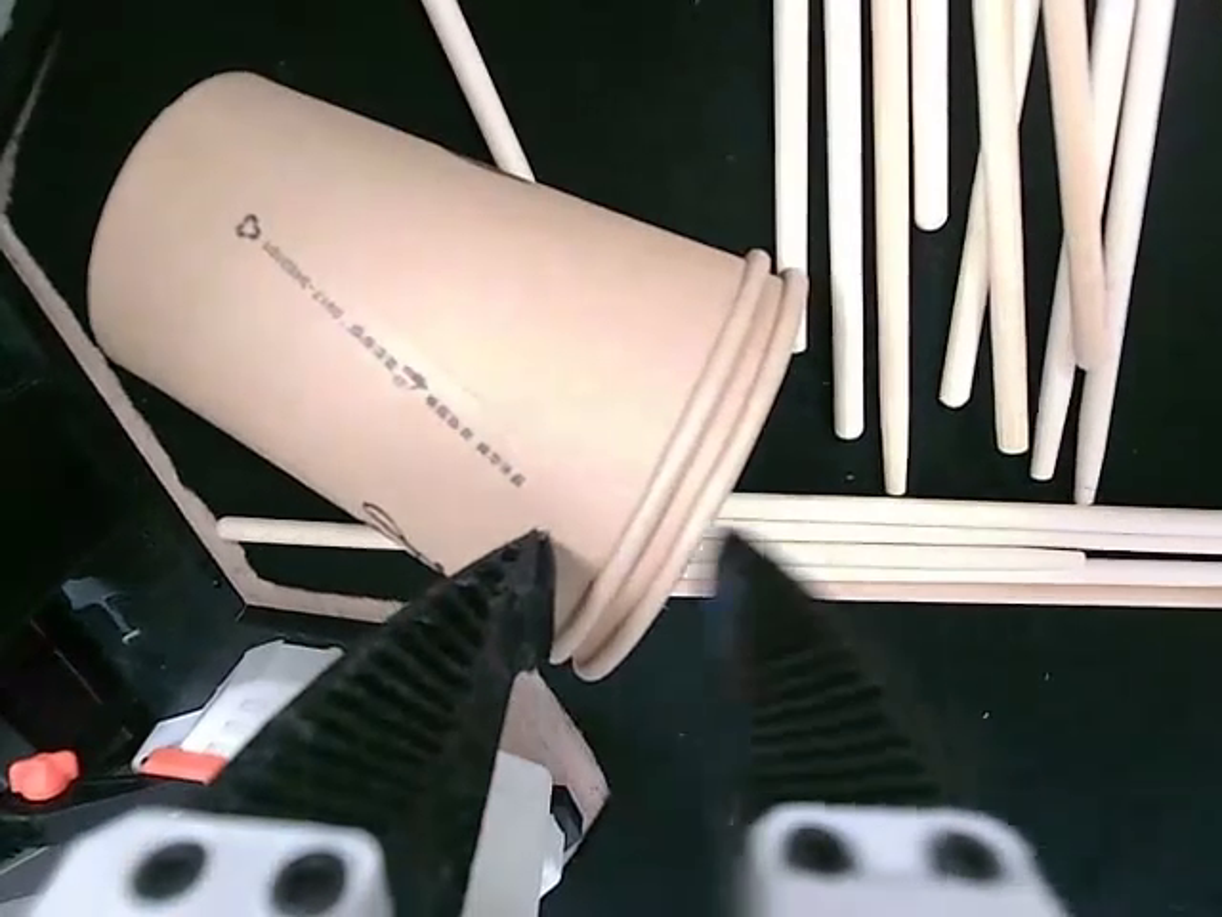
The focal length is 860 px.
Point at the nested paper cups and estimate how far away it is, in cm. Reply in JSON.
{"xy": [422, 344], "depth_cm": 13.2}
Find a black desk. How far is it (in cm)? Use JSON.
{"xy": [631, 79], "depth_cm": 15.2}
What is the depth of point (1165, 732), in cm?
21.7
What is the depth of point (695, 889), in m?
0.255
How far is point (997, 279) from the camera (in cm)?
16.1
